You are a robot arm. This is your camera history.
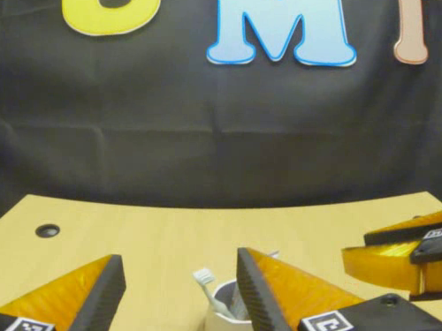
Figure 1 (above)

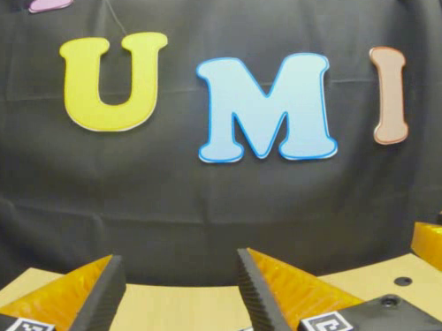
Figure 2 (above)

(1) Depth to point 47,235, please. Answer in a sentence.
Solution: I'd say 30.2 inches.
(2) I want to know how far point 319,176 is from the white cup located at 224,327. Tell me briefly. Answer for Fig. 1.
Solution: approx 23.2 inches
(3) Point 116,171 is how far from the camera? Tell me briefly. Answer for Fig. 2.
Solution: Around 30.1 inches.
